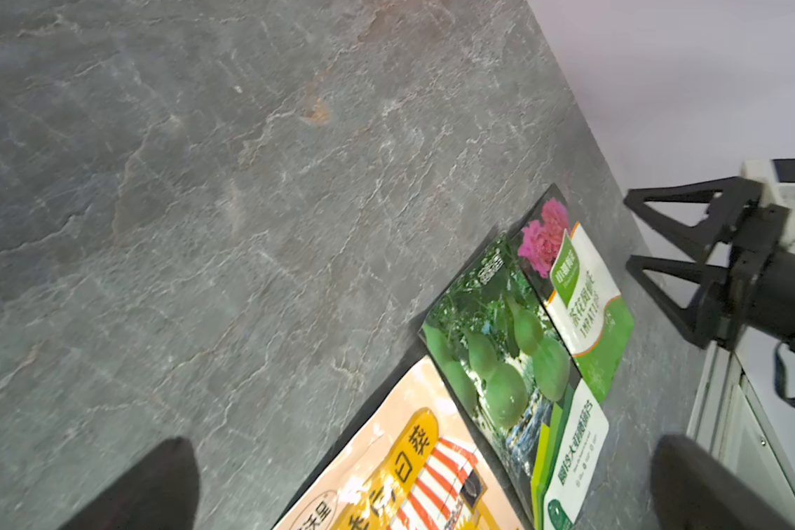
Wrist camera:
> fingers -> the orange shop-drawing seed packet seen at (414,517): lateral, vertical, depth?
0.0 centimeters left, 16.5 centimeters down and 8.9 centimeters forward.
